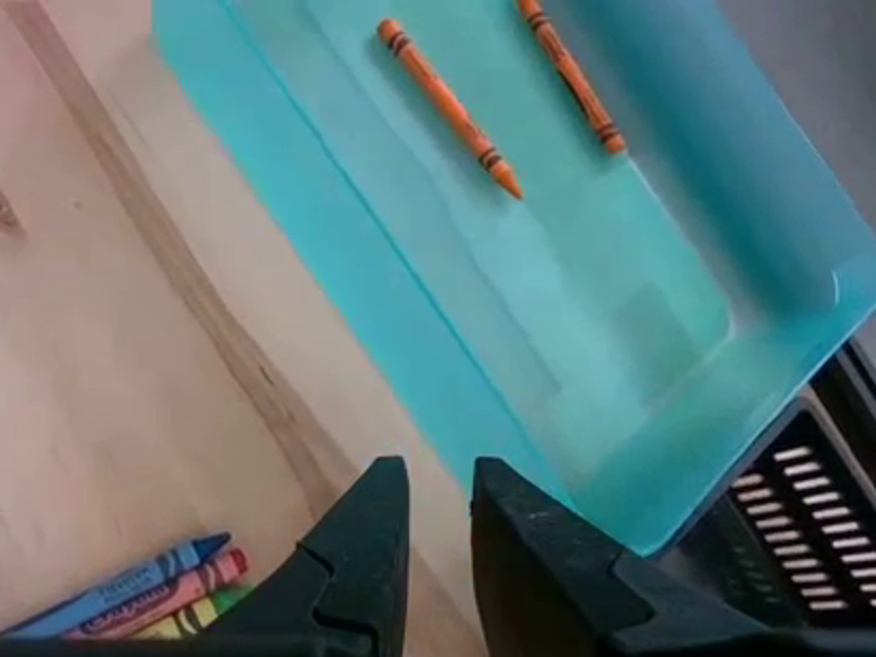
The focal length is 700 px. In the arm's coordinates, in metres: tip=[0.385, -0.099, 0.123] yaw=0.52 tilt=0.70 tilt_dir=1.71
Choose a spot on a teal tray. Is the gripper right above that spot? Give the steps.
Teal tray: at (646, 321)
Spot straight below the gripper: (300, 539)
Gap right in the image ≈ 0.151 m
Gap up in the image ≈ 0.097 m
Image right, in the arm's axes = (cos(yaw), sin(yaw)) = (cos(0.52), sin(0.52)) = (0.868, 0.497)
Image up, in the arm's axes = (-sin(yaw), cos(yaw)) = (-0.497, 0.868)
Move = gap right × image right + gap up × image up = 0.151 × (0.868, 0.497) + 0.097 × (-0.497, 0.868) = (0.083, 0.159) m
Target = tip + move = (0.385, -0.099) + (0.083, 0.159) = (0.468, 0.060) m
Distance to move = √(0.083² + 0.159²) = 0.179 m
Lined up (within 0.02 m)? 0.179 ≥ 0.02, so no
